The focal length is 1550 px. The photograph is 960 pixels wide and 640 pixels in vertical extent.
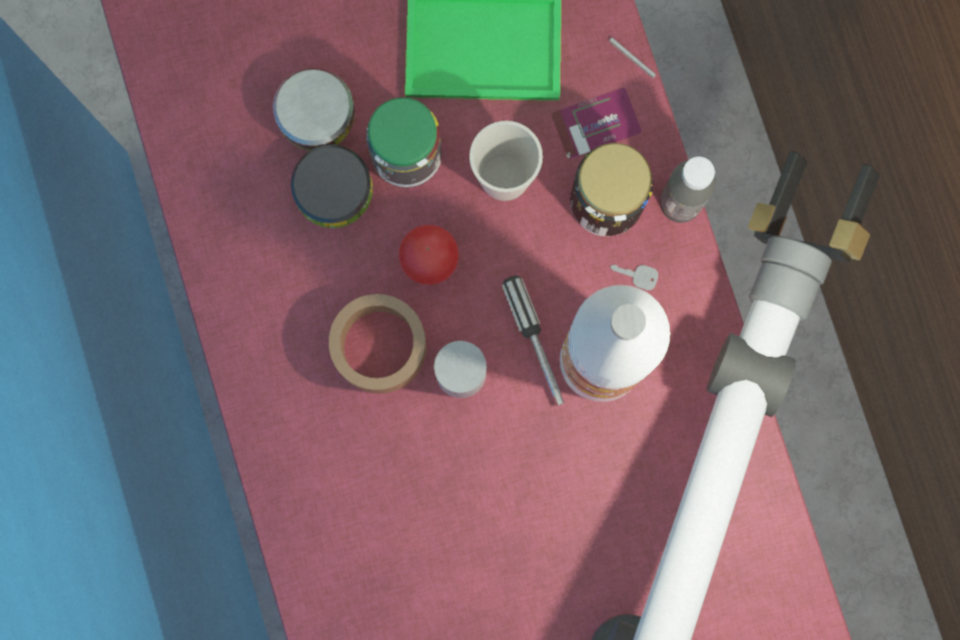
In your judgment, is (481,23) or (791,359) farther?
(481,23)

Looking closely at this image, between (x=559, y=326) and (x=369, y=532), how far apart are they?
0.295 metres

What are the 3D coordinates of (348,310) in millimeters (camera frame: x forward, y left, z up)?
(1600, 136, 10)

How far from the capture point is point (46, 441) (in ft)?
4.885

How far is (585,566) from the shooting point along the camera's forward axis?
161.2 cm

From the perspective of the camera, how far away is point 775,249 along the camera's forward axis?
152.0cm

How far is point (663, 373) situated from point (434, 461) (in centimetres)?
25.9

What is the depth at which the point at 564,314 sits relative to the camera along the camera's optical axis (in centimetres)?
164.7

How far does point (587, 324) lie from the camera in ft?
4.559

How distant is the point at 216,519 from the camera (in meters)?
2.315

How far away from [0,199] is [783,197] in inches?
31.69

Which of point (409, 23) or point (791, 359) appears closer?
point (791, 359)

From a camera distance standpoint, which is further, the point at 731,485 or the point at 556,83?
the point at 556,83

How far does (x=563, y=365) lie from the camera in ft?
5.235

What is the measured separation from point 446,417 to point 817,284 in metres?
0.408

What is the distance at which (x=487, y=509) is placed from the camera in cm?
162.0

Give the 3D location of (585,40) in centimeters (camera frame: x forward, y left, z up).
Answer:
(168.8, -11.5, 30.5)

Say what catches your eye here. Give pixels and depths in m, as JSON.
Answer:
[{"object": "bottle", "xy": [688, 190], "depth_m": 1.543}, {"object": "cup", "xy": [505, 159], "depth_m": 1.666}]
